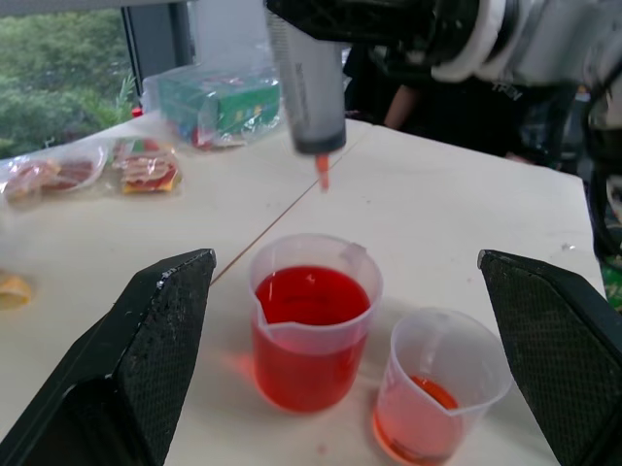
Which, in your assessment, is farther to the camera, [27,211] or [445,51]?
[27,211]

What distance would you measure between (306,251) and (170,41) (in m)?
0.815

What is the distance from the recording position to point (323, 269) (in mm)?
291

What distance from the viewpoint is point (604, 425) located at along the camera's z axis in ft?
0.198

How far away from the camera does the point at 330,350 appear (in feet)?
0.781

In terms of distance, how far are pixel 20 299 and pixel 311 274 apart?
10.40 inches

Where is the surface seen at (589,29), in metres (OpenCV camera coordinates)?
(0.140, -0.104, 0.192)

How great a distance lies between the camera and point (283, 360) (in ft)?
0.785

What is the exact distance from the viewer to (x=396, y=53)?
196 mm

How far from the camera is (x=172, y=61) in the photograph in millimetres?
904

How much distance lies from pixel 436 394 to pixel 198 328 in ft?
0.794

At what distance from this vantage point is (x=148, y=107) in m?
0.664

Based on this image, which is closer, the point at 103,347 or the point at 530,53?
the point at 103,347

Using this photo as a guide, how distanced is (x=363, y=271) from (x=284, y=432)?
12.5cm

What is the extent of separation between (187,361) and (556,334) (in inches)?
2.86

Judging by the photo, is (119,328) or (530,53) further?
(530,53)

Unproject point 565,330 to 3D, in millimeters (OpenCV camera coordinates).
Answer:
(45, 17, 68)

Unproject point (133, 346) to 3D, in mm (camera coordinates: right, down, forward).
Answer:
(-28, 18, 60)

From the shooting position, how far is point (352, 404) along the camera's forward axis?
28.3 cm

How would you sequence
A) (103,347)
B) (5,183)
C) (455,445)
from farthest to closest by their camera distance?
1. (5,183)
2. (455,445)
3. (103,347)

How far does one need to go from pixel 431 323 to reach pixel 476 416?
0.211 feet

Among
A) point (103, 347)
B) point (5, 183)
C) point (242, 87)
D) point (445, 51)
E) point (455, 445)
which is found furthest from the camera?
point (242, 87)

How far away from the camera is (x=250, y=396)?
281mm
